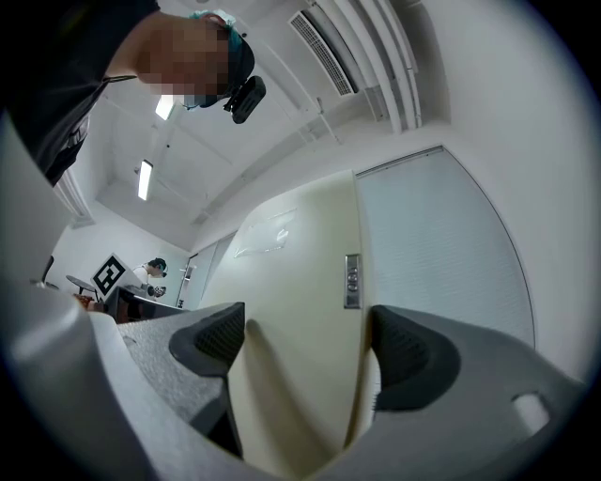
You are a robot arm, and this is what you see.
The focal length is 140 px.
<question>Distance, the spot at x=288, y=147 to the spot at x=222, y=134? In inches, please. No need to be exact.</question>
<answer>42 inches</answer>
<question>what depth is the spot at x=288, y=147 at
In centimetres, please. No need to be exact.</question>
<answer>206 centimetres</answer>
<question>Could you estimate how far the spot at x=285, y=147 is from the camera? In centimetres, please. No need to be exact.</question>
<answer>204 centimetres</answer>
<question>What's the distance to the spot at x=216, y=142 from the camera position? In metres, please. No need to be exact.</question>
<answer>1.81 metres</answer>
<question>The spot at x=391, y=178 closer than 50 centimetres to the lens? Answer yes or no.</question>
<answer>no</answer>
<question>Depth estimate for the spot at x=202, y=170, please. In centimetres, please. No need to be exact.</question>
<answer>220 centimetres</answer>
